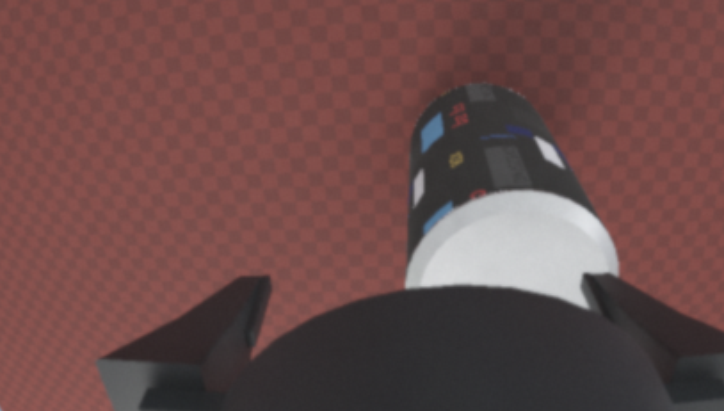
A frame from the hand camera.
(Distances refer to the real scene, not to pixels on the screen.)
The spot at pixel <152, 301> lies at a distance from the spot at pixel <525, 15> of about 0.261 meters.
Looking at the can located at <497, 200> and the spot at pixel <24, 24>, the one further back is the spot at pixel <24, 24>.
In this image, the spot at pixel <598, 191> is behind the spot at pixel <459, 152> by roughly 0.087 meters.
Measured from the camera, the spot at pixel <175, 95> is 0.277 meters away.
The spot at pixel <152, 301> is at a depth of 0.337 meters.
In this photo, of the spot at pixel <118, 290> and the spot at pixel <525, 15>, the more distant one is the spot at pixel <118, 290>.
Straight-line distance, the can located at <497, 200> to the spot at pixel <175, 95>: 0.183 meters.
